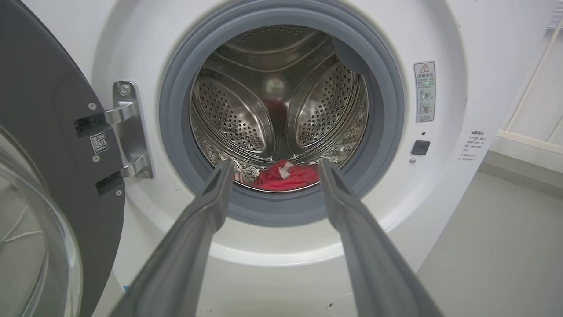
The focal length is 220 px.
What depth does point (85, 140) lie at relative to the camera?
223mm

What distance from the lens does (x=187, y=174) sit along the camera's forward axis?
0.33 meters

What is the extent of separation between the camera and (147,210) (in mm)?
348

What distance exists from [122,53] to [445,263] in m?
1.00

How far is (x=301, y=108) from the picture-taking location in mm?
697

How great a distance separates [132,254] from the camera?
0.39 m

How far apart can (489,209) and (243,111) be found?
1.19 m

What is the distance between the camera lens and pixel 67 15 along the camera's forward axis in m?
0.22

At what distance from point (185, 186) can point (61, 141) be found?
0.17 metres

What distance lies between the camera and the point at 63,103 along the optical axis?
198 millimetres

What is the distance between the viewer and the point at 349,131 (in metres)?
0.68

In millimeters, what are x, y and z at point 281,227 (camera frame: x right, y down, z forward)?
(3, 135, 392)

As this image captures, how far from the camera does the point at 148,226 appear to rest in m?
0.35

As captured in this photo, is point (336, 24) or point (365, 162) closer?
point (336, 24)

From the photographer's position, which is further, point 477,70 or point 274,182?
point 274,182

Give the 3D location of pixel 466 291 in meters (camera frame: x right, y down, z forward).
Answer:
(0.559, 0.418, 0.619)

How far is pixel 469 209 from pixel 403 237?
0.86 metres

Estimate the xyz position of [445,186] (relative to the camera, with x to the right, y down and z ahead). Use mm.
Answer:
(263, 54, 338)

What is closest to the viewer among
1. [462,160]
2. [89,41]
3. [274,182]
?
[89,41]

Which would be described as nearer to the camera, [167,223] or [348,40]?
[348,40]

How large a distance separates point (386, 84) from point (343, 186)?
0.795 feet

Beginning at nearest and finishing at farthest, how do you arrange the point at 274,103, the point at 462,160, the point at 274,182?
the point at 462,160, the point at 274,182, the point at 274,103

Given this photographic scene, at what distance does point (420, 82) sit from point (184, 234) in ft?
1.07
